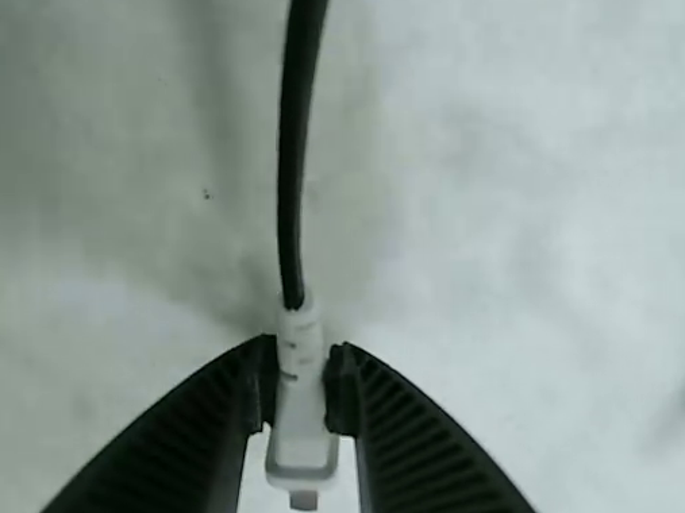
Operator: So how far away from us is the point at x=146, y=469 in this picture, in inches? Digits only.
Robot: 3.6
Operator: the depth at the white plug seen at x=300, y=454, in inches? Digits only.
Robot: 4.9
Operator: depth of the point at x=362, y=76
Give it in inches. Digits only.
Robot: 4.1
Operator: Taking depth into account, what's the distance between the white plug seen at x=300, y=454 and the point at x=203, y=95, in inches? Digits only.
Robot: 2.9
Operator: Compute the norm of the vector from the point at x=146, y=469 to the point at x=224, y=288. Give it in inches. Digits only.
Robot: 1.7
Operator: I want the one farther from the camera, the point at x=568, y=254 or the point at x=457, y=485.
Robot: point at x=568, y=254
